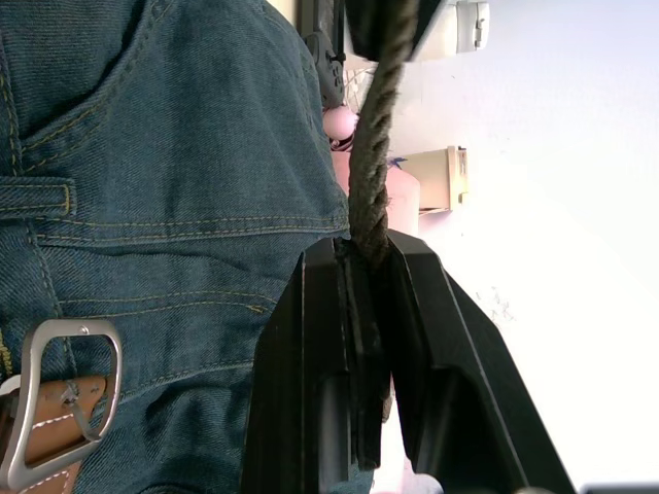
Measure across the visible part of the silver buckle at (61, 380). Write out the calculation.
Real span ≈ 4.1 cm
Edge pixels: (61, 320), (61, 470)
Apparent span = 470 - 320 = 150 px
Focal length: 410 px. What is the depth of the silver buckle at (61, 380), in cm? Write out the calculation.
Depth = focal length · real span / apparent span = 410 · 4.1 / 150 = 11.2 cm
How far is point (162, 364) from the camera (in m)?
0.155
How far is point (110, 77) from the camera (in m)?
0.139
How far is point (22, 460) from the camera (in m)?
0.101
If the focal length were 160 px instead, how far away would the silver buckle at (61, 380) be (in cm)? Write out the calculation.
Depth = focal length · real span / apparent span = 160 · 4.1 / 150 = 4.4 cm
